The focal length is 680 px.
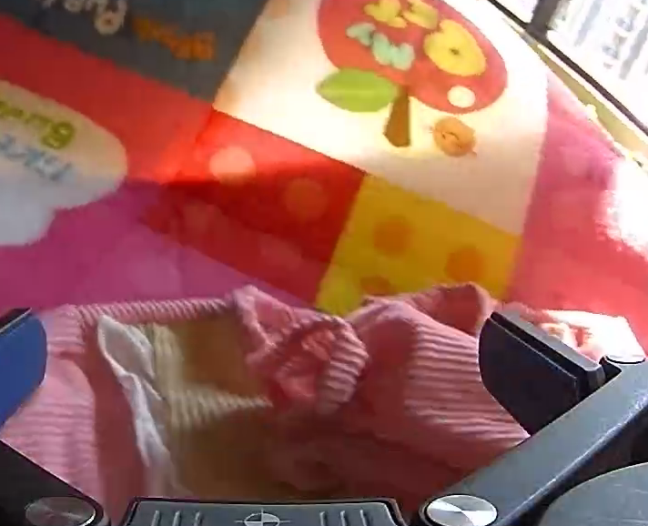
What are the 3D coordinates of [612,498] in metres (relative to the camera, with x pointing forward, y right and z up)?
(0.067, 0.032, -0.027)

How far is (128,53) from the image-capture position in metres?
0.420

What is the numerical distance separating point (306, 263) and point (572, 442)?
0.938 feet

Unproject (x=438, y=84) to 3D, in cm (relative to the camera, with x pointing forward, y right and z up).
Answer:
(41.7, 7.4, 11.1)

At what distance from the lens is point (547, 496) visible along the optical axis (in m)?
0.073

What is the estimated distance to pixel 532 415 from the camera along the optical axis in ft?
0.396

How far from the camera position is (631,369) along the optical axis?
0.323 feet

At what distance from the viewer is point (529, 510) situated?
7.0cm

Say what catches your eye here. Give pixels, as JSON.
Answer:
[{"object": "blanket", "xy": [40, 133]}]

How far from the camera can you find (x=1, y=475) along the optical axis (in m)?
0.069

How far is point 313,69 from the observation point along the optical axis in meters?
0.419

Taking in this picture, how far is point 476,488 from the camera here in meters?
0.073
